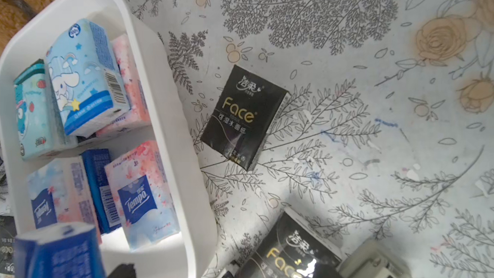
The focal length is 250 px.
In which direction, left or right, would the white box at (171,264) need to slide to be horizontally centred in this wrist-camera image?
right
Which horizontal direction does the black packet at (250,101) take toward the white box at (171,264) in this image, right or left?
left
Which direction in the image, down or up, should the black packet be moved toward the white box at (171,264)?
down
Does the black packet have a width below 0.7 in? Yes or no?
no
